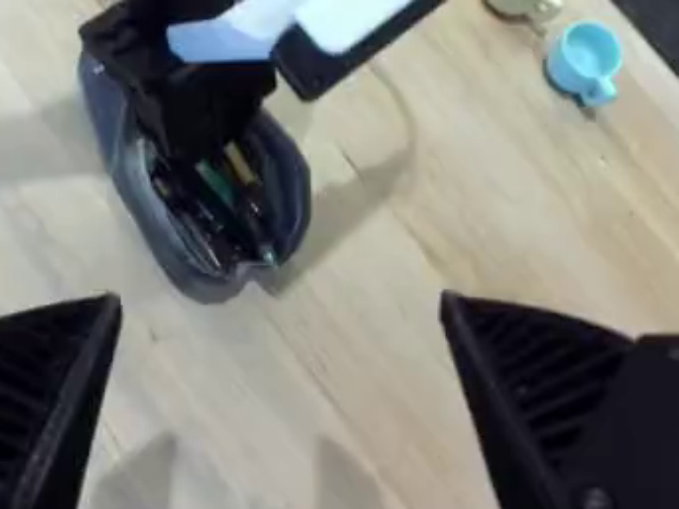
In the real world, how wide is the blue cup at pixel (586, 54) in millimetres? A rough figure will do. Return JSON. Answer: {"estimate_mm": 64}
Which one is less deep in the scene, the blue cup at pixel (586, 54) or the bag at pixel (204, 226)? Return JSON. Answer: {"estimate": "bag"}
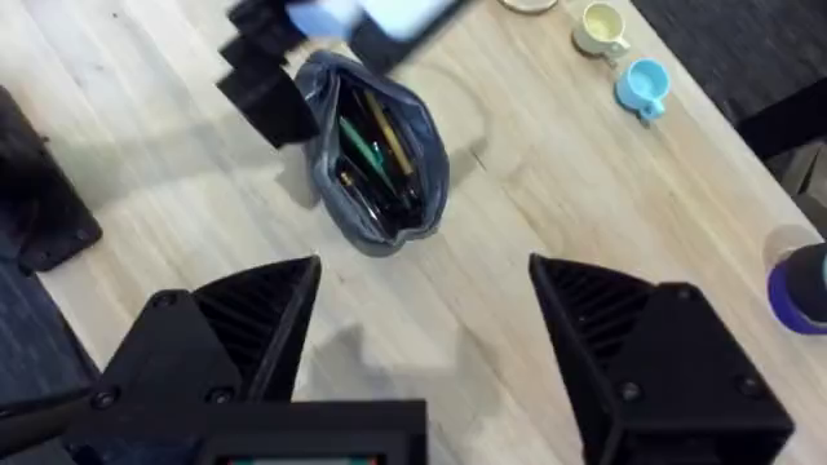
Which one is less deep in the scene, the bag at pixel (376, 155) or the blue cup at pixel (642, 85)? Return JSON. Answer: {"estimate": "bag"}
